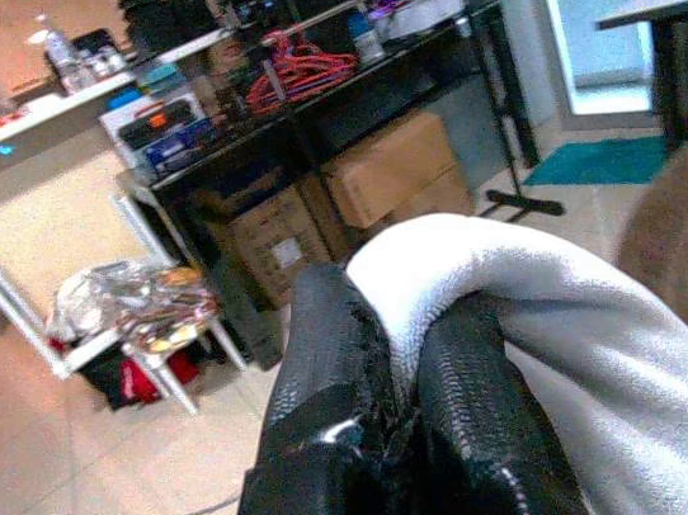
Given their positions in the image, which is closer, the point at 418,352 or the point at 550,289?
the point at 418,352

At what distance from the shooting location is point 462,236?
86mm

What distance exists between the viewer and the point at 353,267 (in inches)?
3.39

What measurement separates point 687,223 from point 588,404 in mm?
493

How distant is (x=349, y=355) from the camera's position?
0.214ft

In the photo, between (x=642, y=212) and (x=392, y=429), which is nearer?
(x=392, y=429)

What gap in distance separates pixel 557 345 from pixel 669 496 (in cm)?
3.0

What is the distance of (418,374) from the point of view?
6.9 centimetres

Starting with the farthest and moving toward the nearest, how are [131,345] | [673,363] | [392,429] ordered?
[131,345] → [673,363] → [392,429]

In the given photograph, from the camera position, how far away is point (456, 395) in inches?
2.44

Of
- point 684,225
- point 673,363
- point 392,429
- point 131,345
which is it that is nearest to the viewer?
point 392,429

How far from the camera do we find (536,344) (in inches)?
3.87

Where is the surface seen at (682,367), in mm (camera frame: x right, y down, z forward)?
(60, 20, 91)

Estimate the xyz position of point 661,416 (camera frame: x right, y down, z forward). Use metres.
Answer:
(0.056, 0.028, 0.091)

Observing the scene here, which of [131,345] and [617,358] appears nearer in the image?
[617,358]

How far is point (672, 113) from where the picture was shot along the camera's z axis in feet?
2.80

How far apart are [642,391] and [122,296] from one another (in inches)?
59.61

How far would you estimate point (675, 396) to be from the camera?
0.293 feet

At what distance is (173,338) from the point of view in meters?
1.48

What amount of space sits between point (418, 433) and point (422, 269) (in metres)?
0.02

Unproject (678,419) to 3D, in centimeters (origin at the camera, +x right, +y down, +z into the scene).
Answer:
(5.8, 2.8, 8.9)

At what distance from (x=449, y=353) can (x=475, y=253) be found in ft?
0.07

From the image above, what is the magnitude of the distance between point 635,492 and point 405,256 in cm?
6.1
